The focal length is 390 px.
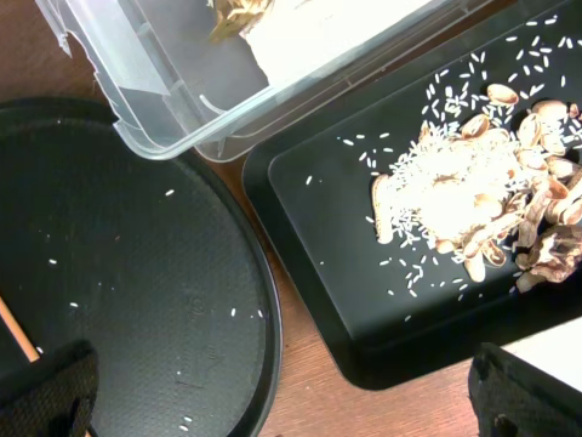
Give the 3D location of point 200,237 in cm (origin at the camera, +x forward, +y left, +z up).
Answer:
(30.8, 7.1, -1.5)

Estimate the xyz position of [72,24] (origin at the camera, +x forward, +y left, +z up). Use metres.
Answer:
(0.195, 0.111, 0.098)

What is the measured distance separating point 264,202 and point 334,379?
154 mm

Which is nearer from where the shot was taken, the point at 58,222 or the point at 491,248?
the point at 491,248

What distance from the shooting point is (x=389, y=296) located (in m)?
0.297

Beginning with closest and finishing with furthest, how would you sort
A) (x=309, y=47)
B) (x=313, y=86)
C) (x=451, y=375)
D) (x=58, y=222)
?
(x=309, y=47)
(x=313, y=86)
(x=451, y=375)
(x=58, y=222)

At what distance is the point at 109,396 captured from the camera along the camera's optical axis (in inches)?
13.70

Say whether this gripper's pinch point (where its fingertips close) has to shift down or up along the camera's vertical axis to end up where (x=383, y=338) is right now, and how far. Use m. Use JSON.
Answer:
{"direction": "down", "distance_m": 0.057}

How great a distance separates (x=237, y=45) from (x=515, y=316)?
0.887 feet

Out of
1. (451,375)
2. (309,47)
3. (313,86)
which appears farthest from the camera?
(451,375)

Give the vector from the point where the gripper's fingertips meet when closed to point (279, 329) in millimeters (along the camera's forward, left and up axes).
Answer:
(214, 7, -52)

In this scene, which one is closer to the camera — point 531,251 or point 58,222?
point 531,251

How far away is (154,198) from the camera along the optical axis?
0.309 meters

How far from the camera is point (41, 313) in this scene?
1.127ft

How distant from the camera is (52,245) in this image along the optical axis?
13.00 inches

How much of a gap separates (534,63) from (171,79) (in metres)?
0.247

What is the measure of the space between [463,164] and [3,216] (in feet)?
1.229

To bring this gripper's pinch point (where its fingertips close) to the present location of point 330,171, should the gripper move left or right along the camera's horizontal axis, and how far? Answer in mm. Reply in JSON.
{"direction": "right", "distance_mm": 31}

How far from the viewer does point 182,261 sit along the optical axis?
314 mm

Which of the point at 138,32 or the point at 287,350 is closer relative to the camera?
the point at 138,32

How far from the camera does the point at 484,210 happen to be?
270mm

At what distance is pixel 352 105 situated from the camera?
275mm

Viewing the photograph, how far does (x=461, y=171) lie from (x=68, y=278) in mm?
326

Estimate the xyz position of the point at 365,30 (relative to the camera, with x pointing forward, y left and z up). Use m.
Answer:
(0.247, -0.047, 0.118)

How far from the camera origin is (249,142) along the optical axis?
291 mm

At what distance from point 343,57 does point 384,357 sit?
21.9 cm

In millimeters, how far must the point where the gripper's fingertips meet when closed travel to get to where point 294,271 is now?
193
